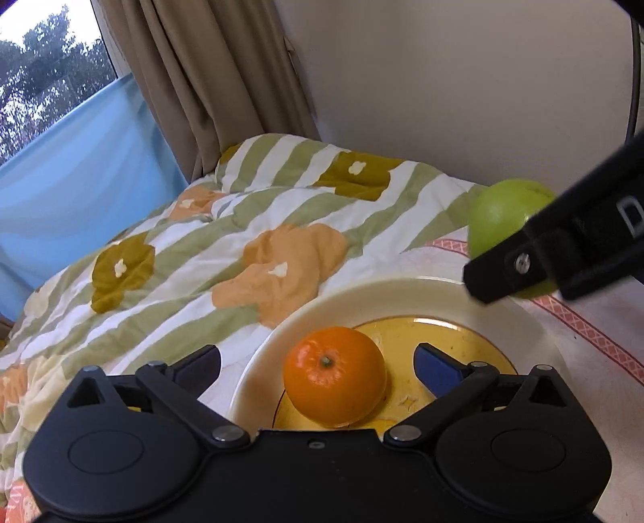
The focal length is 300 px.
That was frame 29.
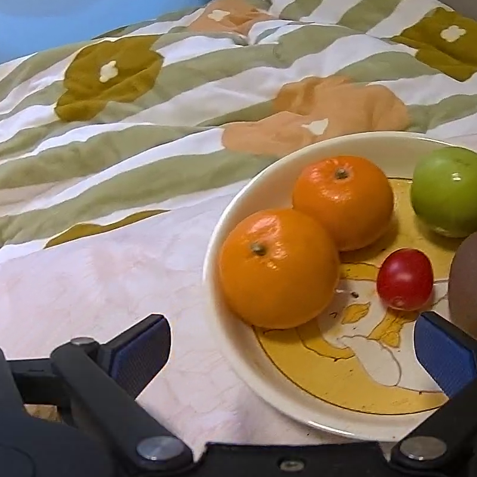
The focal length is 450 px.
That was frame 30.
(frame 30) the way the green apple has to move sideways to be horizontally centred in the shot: left.
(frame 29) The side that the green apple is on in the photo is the right.
